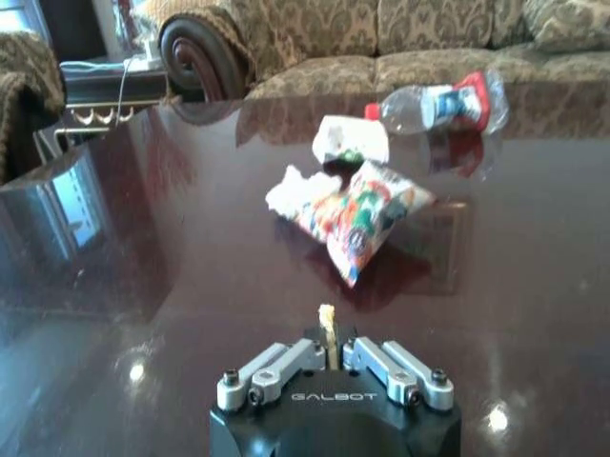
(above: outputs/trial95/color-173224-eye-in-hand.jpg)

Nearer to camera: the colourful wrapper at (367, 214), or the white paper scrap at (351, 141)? The colourful wrapper.
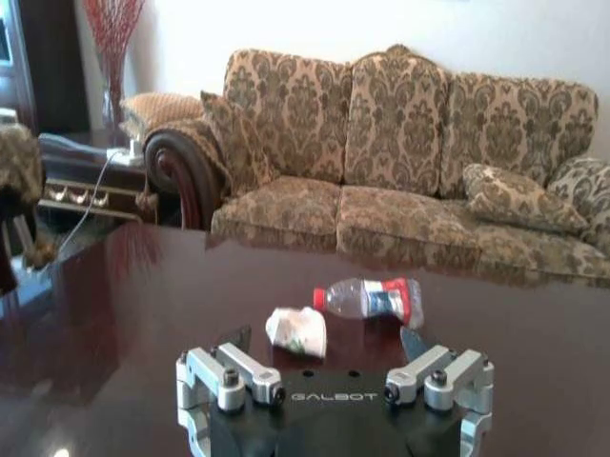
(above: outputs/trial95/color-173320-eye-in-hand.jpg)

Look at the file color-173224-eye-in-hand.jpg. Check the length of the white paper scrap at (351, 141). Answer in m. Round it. 0.11 metres.
